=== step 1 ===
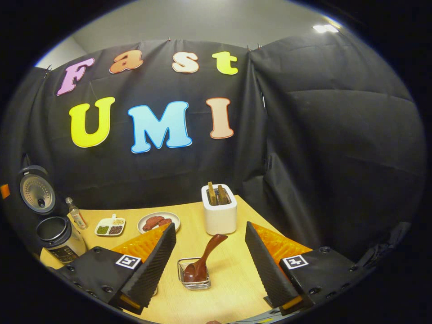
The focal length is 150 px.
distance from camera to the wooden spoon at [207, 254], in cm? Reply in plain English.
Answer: Estimated at 29.8 cm.
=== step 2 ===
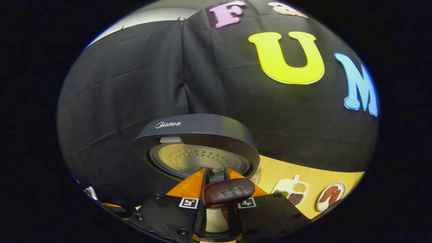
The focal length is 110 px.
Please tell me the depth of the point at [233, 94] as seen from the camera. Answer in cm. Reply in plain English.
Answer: That's 55.5 cm.
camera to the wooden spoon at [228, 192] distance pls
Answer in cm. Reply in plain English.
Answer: Looks like 6.0 cm.
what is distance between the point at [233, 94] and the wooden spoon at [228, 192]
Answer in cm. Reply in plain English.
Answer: It comes to 55.3 cm.
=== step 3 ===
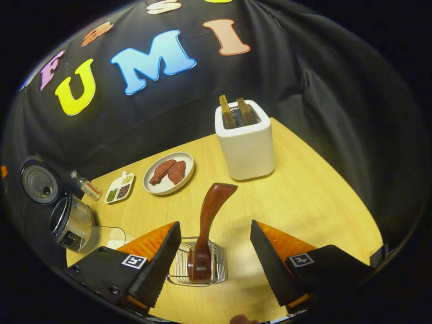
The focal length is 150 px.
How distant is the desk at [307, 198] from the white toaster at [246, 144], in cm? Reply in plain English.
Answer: That's roughly 21.2 cm.
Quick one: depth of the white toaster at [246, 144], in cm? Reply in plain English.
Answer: Looks like 29.8 cm.
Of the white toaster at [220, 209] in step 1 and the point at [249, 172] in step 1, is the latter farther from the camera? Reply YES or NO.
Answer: YES
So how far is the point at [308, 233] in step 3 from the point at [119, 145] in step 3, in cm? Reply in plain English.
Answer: Somewhere around 86.9 cm.
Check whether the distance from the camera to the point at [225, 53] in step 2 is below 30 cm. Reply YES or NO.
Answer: NO
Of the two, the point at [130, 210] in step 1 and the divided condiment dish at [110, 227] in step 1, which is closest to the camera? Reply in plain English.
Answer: the divided condiment dish at [110, 227] in step 1
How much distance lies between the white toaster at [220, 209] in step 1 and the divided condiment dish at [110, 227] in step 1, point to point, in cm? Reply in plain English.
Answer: About 55.1 cm.
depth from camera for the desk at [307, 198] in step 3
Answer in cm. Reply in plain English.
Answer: Roughly 28.9 cm.
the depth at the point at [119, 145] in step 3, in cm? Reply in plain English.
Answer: About 65.0 cm.
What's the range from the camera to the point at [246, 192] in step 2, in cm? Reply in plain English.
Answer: It's roughly 5.9 cm from the lens.
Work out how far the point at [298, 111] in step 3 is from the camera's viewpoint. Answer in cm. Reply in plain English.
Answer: I'd estimate 66.9 cm.
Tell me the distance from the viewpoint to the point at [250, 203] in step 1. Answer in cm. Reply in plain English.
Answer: The camera is 104.2 cm from the point at [250, 203] in step 1.
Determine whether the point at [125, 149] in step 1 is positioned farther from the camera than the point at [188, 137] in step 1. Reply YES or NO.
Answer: NO
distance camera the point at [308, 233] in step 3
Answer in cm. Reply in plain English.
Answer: Around 21.9 cm.
